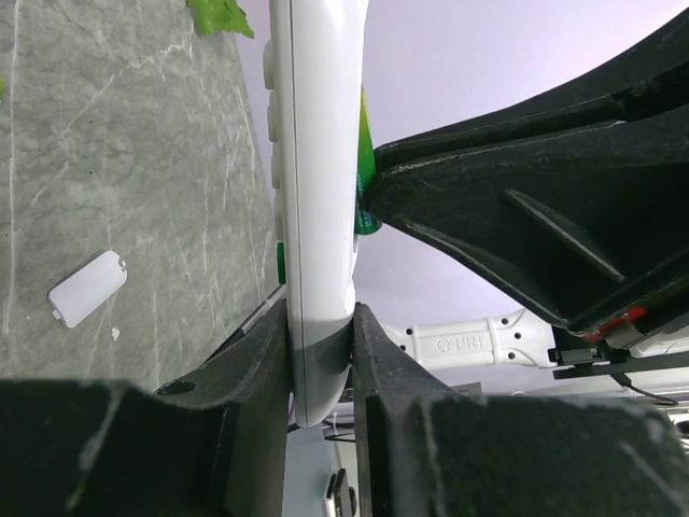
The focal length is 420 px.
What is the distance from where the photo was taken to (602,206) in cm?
11.4

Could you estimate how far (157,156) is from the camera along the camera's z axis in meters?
0.39

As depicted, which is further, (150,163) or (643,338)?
(150,163)

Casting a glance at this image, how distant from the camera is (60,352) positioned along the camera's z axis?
25.1 centimetres

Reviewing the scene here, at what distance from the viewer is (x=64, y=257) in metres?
0.26

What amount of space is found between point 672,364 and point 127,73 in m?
0.57

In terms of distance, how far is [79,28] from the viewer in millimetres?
310

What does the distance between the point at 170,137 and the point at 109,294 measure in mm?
191

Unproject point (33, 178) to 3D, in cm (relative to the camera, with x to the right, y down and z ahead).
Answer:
(-18.6, -5.0, 25.1)

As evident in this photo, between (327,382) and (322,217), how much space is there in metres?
0.06

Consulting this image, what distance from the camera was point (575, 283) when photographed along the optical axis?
0.13 m

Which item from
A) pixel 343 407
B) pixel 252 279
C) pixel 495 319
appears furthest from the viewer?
pixel 343 407

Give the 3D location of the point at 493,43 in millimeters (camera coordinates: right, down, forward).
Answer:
(228, -330, 633)

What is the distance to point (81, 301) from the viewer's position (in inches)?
10.59

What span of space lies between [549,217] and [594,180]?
1.4 cm

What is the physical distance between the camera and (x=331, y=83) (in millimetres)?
82

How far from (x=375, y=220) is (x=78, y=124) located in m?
0.28

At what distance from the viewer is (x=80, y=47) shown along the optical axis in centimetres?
30.8

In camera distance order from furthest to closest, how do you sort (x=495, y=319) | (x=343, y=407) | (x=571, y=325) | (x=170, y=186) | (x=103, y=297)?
1. (x=343, y=407)
2. (x=495, y=319)
3. (x=170, y=186)
4. (x=103, y=297)
5. (x=571, y=325)

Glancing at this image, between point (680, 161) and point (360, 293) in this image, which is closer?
point (680, 161)

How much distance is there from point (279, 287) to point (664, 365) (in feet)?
1.61

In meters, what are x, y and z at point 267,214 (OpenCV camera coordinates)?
(-0.120, -0.074, 0.671)
